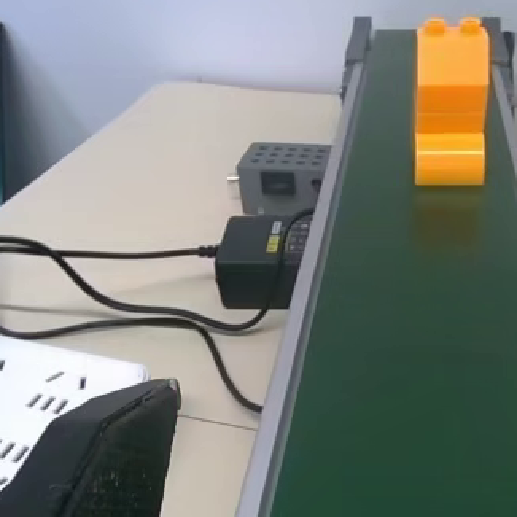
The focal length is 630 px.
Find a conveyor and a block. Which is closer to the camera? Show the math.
Conveyor: pixel (446, 436), depth ≈ 18.3 cm
Block: pixel (452, 101), depth ≈ 27.8 cm
Depths: 18.3 < 27.8
Closer: conveyor
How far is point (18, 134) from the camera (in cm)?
73.6
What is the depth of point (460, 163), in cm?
28.7
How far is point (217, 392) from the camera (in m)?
0.306
